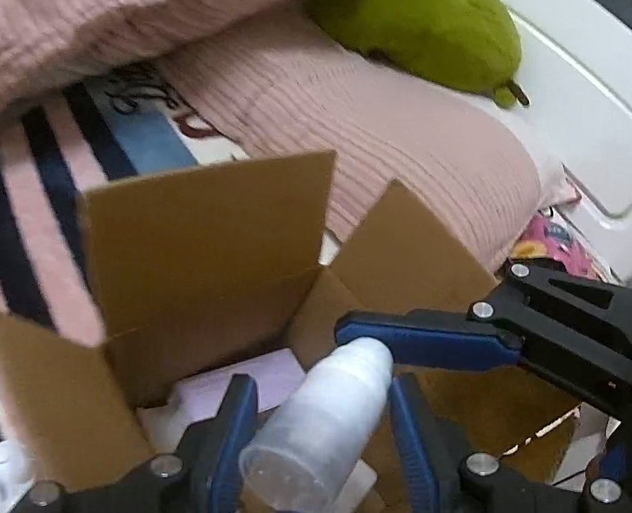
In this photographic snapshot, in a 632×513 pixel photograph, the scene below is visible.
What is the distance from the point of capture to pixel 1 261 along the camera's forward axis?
0.270 m

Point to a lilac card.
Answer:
[277,374]

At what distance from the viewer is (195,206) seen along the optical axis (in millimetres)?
169

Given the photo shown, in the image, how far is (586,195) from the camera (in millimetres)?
576

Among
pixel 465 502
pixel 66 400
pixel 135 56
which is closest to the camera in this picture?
pixel 465 502

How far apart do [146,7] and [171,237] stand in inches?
11.53

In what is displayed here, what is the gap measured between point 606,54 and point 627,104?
0.085 metres

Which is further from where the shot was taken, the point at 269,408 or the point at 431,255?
the point at 269,408

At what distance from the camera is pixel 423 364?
124 mm

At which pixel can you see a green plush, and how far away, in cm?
[422,7], 49.2 cm

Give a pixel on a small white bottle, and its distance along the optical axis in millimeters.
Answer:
(325, 415), 95 millimeters

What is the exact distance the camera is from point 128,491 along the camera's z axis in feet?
0.215

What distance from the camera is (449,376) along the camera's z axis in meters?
0.191

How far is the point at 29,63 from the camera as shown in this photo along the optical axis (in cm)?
27.7

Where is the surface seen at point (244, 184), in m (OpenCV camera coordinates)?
(-0.031, -0.032, 0.182)

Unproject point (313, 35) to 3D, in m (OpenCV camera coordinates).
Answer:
(-0.004, -0.325, 0.563)

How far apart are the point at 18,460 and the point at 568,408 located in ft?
0.952

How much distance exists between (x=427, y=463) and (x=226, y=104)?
45.0 centimetres

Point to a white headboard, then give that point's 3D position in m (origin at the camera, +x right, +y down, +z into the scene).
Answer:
(601, 83), at (0.440, -0.275, 0.510)

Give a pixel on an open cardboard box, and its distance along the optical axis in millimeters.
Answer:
(201, 250), 182 millimeters

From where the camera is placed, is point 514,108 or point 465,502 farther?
point 514,108

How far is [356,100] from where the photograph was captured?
18.20 inches
